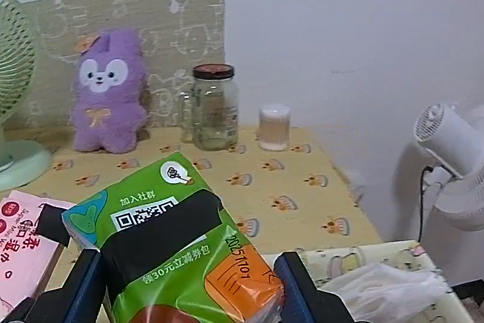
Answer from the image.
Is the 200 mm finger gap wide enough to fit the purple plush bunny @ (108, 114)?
yep
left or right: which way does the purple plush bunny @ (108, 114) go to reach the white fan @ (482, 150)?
right
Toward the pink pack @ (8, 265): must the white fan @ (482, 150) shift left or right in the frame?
left
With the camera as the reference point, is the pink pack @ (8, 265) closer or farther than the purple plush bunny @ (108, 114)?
closer
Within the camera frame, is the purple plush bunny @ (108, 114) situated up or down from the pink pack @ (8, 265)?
up
